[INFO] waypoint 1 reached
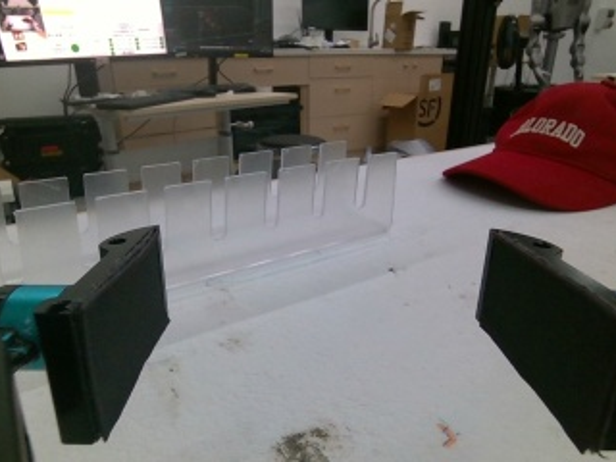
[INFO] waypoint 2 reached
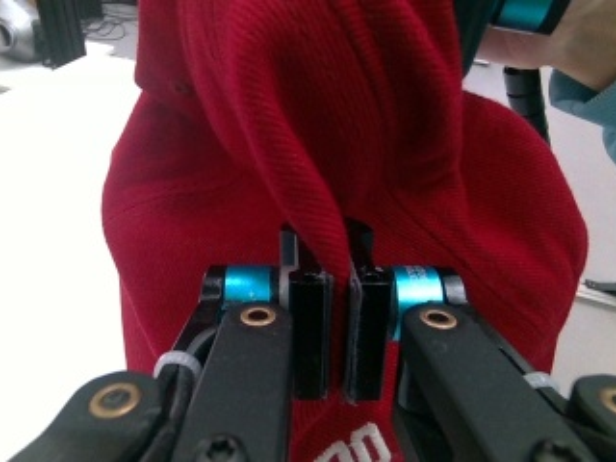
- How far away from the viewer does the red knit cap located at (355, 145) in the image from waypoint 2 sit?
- Its depth is about 11.6 centimeters.
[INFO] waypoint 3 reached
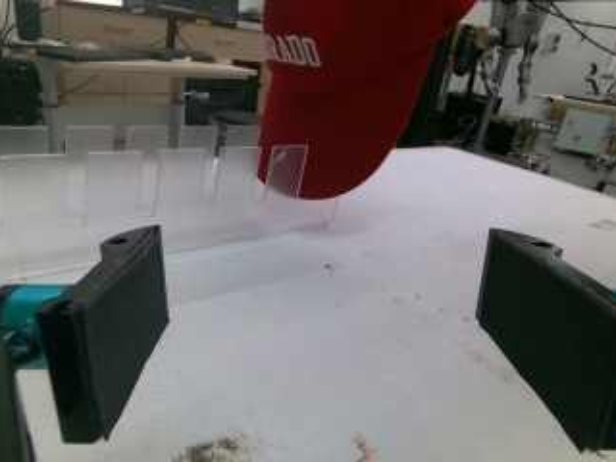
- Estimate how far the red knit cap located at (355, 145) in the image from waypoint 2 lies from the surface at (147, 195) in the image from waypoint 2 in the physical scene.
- Estimated: 6.5 centimeters.
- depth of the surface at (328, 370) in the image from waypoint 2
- The surface at (328, 370) in the image from waypoint 2 sits about 8.9 centimeters away.
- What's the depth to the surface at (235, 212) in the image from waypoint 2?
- 12.3 centimeters or so.
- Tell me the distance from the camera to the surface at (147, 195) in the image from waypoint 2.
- It's 12.6 centimeters away.
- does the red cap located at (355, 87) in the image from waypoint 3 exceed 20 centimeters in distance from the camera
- Yes
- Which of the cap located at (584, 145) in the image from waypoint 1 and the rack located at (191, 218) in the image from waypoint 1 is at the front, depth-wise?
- It's the rack.
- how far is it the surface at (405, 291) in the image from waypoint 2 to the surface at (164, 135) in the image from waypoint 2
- Looks like 8.7 centimeters.
